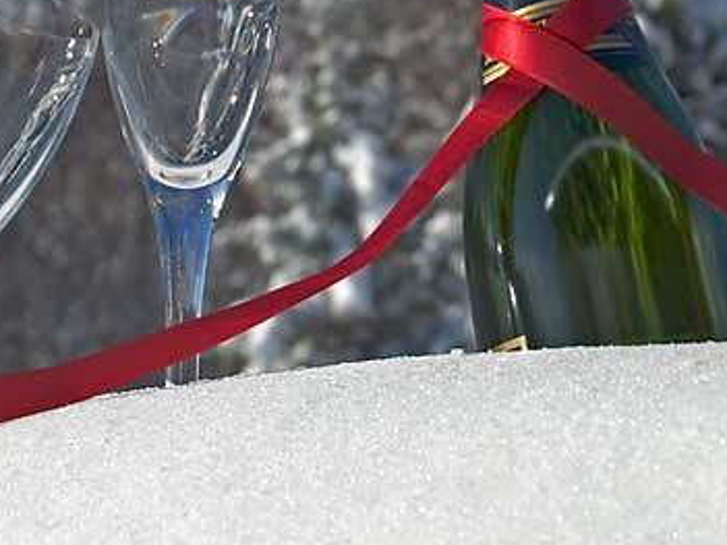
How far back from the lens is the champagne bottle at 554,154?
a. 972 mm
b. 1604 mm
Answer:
a.
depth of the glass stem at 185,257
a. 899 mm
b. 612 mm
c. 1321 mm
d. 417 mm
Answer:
a.
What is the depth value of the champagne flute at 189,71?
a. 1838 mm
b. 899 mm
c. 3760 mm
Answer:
b.
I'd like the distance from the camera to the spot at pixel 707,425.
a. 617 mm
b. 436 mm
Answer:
a.
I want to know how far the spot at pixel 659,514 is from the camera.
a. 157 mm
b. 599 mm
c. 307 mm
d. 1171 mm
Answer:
b.
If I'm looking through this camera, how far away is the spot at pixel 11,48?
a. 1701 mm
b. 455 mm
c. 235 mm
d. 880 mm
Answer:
d.
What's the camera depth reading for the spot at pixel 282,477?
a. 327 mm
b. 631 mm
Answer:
b.
